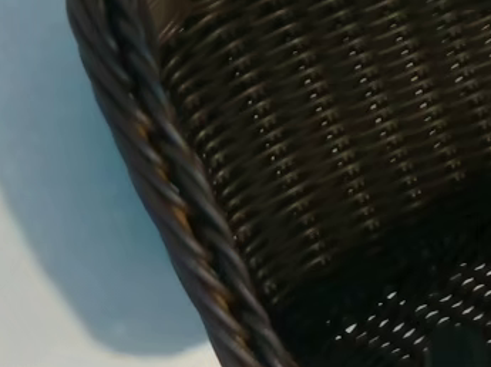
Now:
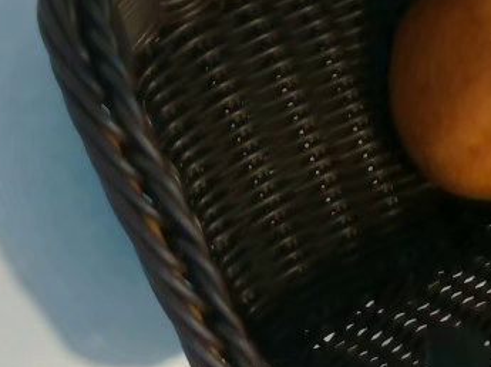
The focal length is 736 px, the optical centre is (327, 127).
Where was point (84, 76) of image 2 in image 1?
[112, 64]
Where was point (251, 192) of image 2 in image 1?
[274, 183]
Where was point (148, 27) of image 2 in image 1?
[173, 18]
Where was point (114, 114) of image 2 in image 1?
[142, 103]
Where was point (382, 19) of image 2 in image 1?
[405, 10]
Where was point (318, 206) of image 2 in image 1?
[340, 198]
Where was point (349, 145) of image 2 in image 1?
[372, 137]
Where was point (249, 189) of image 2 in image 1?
[272, 180]
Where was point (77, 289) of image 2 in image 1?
[102, 278]
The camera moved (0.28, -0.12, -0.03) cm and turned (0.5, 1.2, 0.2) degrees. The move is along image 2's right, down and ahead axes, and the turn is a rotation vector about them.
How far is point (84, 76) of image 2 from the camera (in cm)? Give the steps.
In image 1: (112, 64)
Lens distortion: small
With the camera's turn undone = (112, 64) rotated by (-0.5, -1.2, -0.2) degrees = (95, 71)
Shift in x = 95 - 84 = 11 px
Pixels from centre = 95 - 327 = -232 px
Depth = (focal length * move right - pixels from centre * move ahead) / shift = (736 * 0.28 - (-232) * (-0.03)) / 11 = (206.08 - 6.96) / 11 = 199.12 / 11 = 18.1 cm
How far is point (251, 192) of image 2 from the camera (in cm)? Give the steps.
In image 1: (274, 183)
Lens distortion: small
With the camera's turn undone = (274, 183) rotated by (-0.5, -1.2, -0.2) degrees = (259, 190)
Shift in x = 259 - 251 = 8 px, too small to triangulate
Estimated depth: about 30.0 cm
